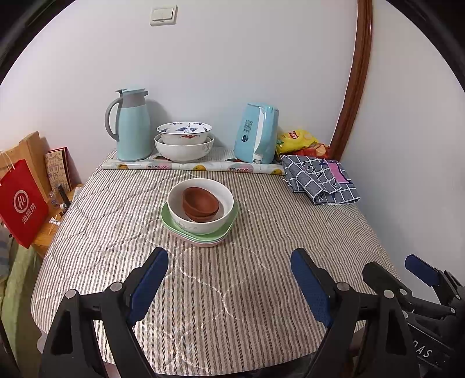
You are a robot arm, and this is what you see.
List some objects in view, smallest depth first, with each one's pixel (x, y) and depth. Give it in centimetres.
brown bowl: [199, 219], 31.7 cm
green plate: [167, 220], 31.7 cm
brown bowl: [197, 202], 34.4 cm
white bowl: [225, 199], 34.5 cm
blue thermos jug: [133, 135], 47.6 cm
white bowl: [175, 153], 48.1 cm
checkered cloth: [326, 182], 52.5 cm
light blue toaster: [255, 141], 53.3 cm
red snack bag: [319, 150], 57.1 cm
white bowl: [198, 130], 59.4 cm
yellow chip bag: [290, 141], 61.6 cm

